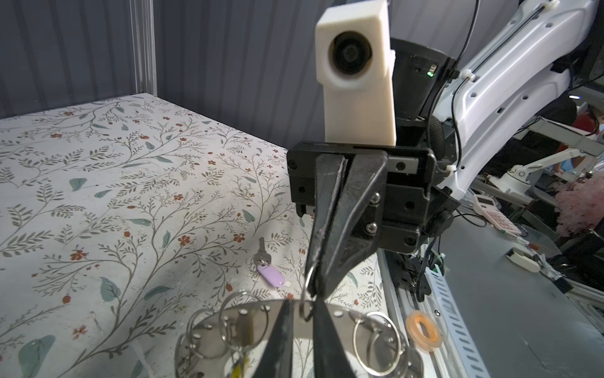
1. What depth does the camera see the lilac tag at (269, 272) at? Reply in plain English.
29.9 centimeters.
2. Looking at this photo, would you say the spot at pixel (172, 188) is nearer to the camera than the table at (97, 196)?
no
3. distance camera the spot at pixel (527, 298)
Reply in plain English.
Looks like 45.6 centimeters.
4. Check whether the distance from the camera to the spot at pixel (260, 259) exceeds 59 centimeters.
no
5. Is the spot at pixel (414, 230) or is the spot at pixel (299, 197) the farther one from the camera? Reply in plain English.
That's the spot at pixel (299, 197).
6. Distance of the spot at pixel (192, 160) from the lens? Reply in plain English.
Looks like 45.1 centimeters.
